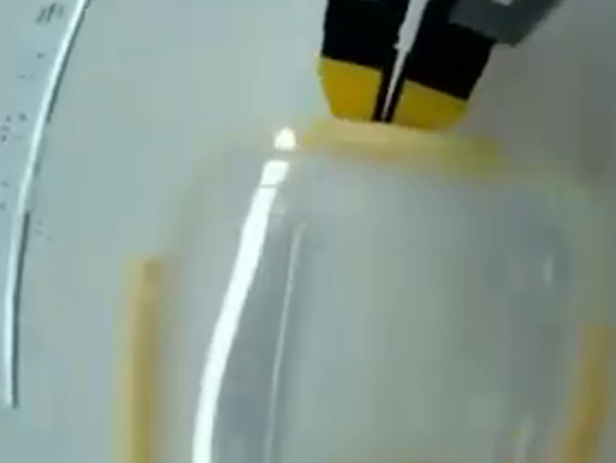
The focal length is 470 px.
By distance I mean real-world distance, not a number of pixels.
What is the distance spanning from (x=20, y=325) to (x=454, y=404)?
0.780 ft

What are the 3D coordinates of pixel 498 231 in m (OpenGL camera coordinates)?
(0.082, 0.001, -0.188)

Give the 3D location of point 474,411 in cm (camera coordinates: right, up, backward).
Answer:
(7.1, -7.8, -18.0)

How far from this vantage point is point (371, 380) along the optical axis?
0.190 meters

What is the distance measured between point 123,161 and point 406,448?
0.195 meters

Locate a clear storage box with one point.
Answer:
(378,321)

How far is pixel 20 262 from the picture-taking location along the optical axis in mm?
233

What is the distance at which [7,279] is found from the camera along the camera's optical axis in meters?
0.233

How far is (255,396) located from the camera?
199 millimetres

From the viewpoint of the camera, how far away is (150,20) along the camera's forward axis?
0.236 m

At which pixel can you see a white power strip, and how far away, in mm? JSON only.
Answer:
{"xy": [16, 211], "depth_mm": 238}

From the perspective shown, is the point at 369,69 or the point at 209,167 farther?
the point at 209,167

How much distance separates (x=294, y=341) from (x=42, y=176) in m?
0.174

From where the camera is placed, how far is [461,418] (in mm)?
181

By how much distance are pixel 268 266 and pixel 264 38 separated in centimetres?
11.4

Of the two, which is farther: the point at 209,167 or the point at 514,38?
the point at 209,167

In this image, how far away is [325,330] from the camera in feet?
0.645

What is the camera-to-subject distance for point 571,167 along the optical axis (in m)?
0.186

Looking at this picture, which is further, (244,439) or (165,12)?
(165,12)
